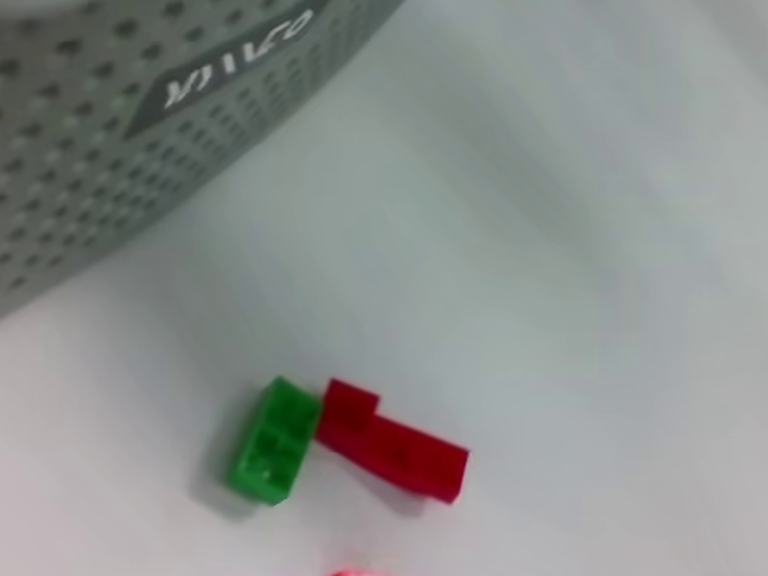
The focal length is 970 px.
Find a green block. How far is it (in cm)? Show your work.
Location: (271, 438)
Opposite edges: (250, 499), (298, 387)
Apparent size = √((298 - 250)² + (499 - 387)²) = 122 px
True size ≈ 3.3 cm
Depth = focal length × true size / apparent size = 970 × 3.3 / 122 = 26.2 cm
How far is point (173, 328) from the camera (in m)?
0.277
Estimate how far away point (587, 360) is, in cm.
36.3
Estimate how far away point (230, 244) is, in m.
0.301
